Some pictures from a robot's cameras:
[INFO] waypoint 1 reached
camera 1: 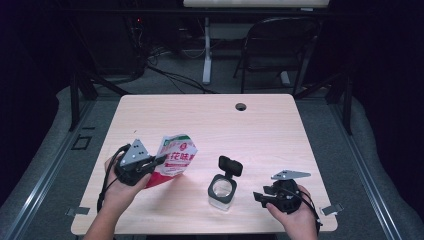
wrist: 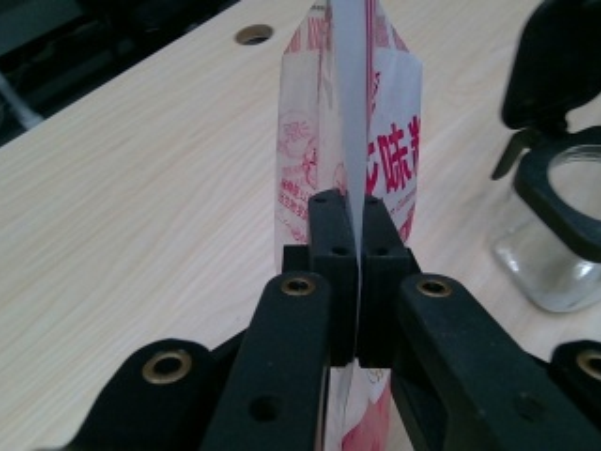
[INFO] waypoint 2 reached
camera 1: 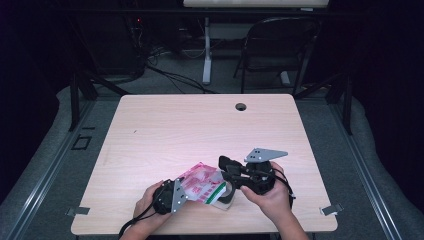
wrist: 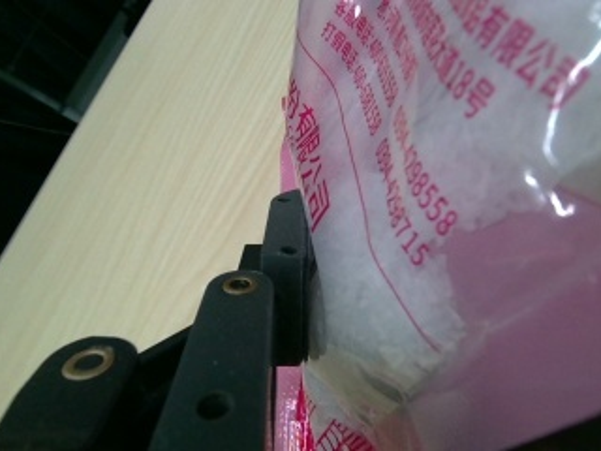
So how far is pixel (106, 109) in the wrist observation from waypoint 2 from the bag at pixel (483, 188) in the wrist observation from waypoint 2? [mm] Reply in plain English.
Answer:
The distance is about 446 mm.
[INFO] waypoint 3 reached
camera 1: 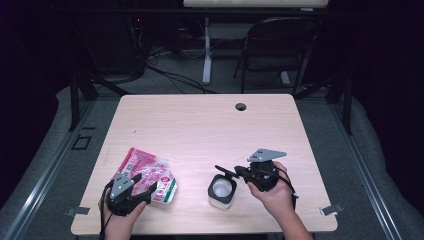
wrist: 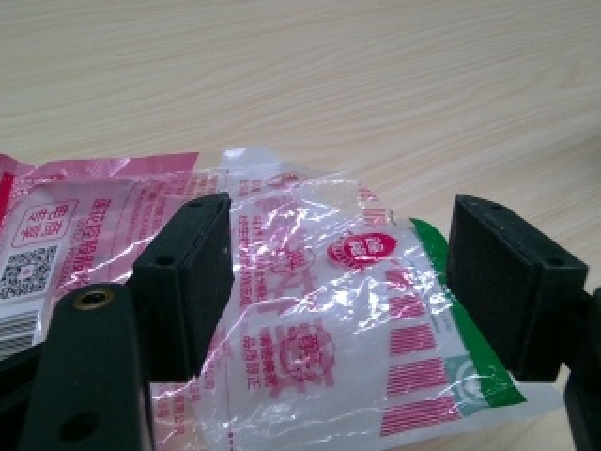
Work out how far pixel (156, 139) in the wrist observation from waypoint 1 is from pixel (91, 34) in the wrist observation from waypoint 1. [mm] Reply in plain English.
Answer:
The distance is about 1387 mm.
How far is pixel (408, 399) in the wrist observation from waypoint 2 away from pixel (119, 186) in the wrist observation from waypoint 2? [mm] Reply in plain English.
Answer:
Approximately 316 mm.
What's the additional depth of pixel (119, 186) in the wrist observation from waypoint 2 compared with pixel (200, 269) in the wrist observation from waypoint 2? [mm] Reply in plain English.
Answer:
107 mm more distance.
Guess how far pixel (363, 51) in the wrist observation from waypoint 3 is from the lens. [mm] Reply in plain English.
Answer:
Estimated at 338 mm.
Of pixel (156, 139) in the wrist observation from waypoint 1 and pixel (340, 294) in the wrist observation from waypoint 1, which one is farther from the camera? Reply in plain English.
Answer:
I'd go with pixel (156, 139) in the wrist observation from waypoint 1.
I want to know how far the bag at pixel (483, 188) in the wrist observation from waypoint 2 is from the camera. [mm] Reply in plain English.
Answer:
Its depth is about 60 mm.
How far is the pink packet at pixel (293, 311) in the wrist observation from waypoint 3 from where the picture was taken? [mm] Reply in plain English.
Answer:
Roughly 158 mm.
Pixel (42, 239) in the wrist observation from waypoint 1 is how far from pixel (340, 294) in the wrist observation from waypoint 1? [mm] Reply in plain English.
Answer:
About 355 mm apart.
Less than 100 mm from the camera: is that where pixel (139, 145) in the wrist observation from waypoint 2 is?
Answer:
Nope
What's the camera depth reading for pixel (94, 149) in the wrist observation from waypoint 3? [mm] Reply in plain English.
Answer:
I'd estimate 252 mm.
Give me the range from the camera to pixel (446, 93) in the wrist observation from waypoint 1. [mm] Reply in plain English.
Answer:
Around 392 mm.
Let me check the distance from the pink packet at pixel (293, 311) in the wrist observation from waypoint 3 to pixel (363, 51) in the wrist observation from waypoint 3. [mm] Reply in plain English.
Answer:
Roughly 260 mm.
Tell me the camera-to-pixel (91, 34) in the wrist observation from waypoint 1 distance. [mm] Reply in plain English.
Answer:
Looks like 1498 mm.
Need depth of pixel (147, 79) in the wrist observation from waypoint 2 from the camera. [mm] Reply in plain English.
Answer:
It's 385 mm away.
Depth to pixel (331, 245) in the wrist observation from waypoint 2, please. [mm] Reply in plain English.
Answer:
The depth is 87 mm.
